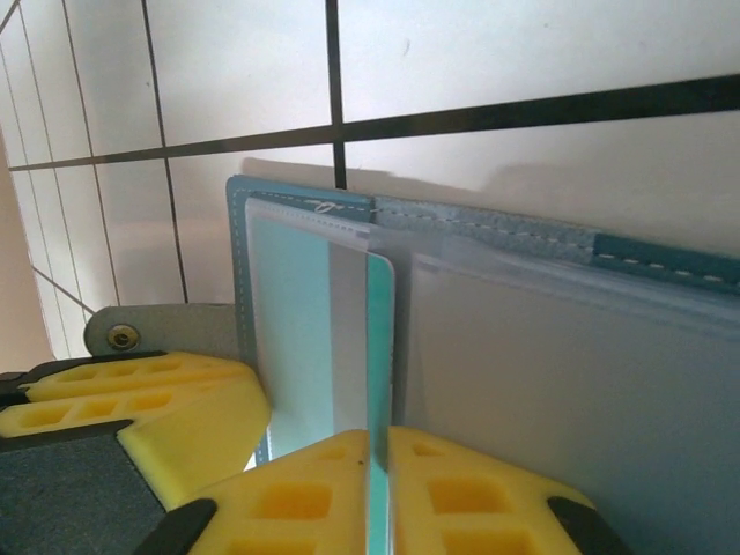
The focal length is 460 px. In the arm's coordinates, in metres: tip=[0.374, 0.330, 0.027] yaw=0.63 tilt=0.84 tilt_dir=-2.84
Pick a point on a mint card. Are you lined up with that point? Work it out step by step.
Mint card: at (303, 335)
Where the gripper would land, going straight down: (418, 429)
Gap right in the picture ≈ -0.030 m
Gap up in the picture ≈ 0.017 m
Picture right, in the arm's axes = (cos(yaw), sin(yaw)) = (cos(0.63), sin(0.63)) = (0.808, 0.589)
Picture up, in the arm's axes = (-sin(yaw), cos(yaw)) = (-0.589, 0.808)
Move = gap right * picture right + gap up * picture up = -0.030 * (0.808, 0.589) + 0.017 * (-0.589, 0.808) = (-0.034, -0.004) m
Goal = tip + move = (0.374, 0.330) + (-0.034, -0.004) = (0.340, 0.326) m
Distance to move = sqrt((-0.034)^2 + (-0.004)^2) = 0.034 m
Lined up (within 0.02 m)? 0.034 >= 0.02, so no
